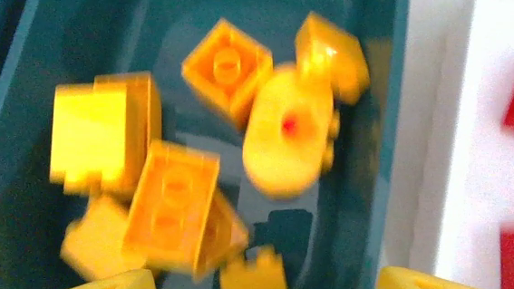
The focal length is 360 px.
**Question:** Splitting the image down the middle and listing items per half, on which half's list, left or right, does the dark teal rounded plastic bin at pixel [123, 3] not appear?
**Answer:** Right

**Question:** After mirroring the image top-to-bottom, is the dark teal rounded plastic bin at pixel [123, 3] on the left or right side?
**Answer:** Left

